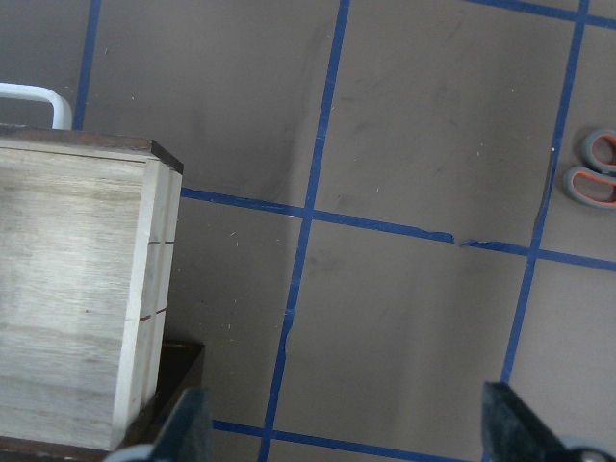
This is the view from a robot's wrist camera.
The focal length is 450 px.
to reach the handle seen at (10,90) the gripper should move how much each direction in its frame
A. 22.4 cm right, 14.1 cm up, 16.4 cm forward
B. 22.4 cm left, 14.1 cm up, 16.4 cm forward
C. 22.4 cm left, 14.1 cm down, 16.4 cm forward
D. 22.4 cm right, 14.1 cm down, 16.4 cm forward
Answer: B
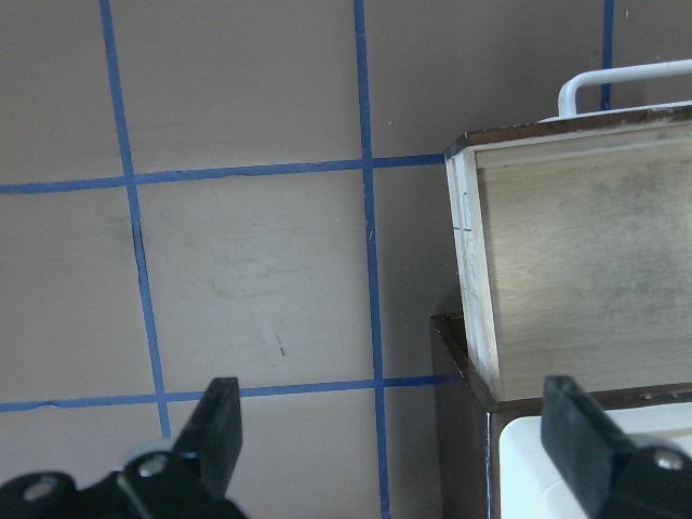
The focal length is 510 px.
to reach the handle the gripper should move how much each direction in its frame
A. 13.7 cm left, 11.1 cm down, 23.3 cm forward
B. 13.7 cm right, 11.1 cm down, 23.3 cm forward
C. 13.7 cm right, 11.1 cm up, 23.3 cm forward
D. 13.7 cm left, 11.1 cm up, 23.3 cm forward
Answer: C
